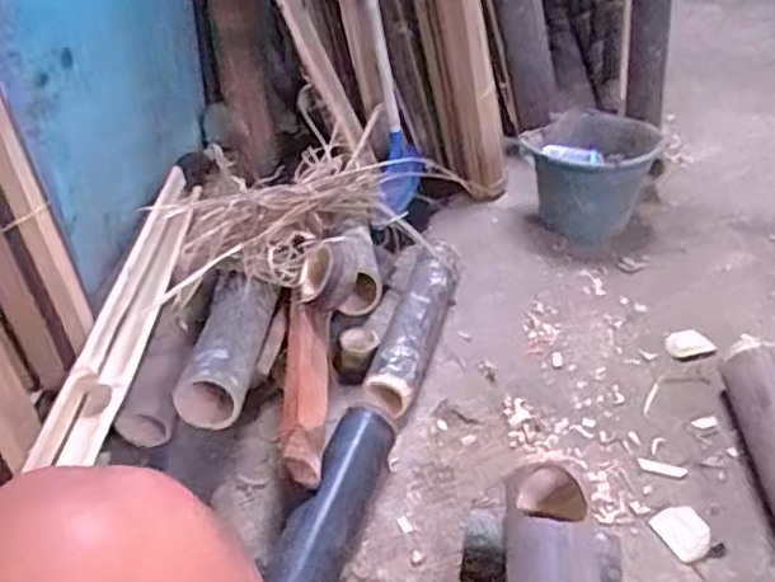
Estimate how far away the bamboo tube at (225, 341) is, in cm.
86.6
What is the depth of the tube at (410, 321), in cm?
106.5
